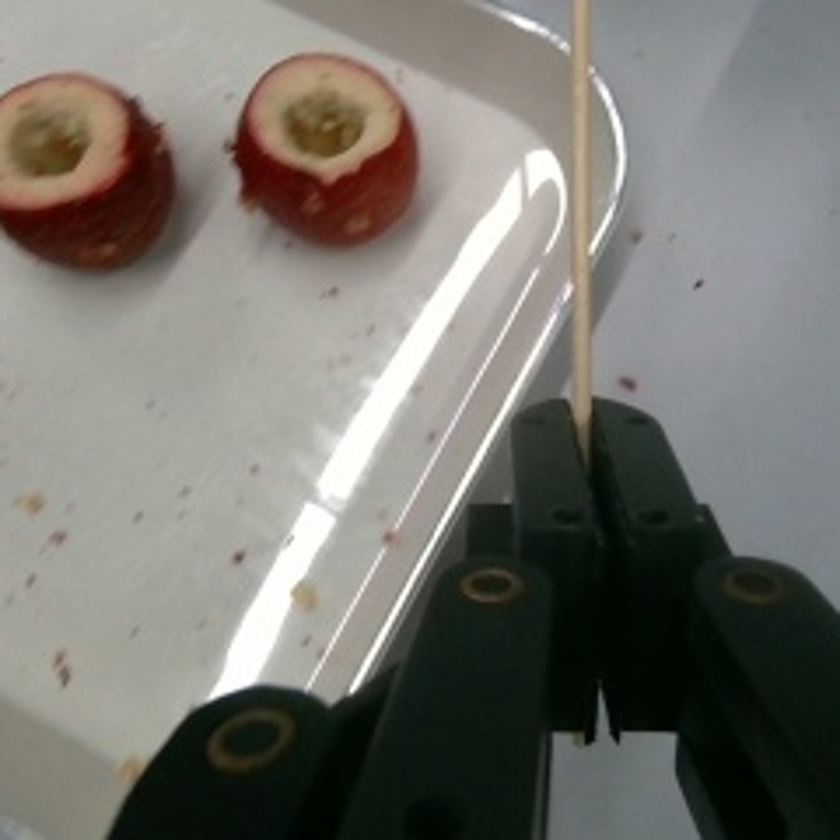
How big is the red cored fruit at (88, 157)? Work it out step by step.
Actual size ≈ 2.9 cm
Edges: (12, 234), (138, 108)
Size in the image = √((138 - 12)² + (234 - 108)²) = 178 px
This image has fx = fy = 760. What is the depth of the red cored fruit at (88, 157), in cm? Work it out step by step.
Distance = focal length · actual size / size in the image = 760 · 2.9 / 178 = 12.4 cm
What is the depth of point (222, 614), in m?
0.12
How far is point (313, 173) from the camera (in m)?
0.12
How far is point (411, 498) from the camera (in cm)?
13.1
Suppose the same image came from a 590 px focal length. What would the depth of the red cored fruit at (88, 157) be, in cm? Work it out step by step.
Distance = focal length · actual size / size in the image = 590 · 2.9 / 178 = 9.6 cm
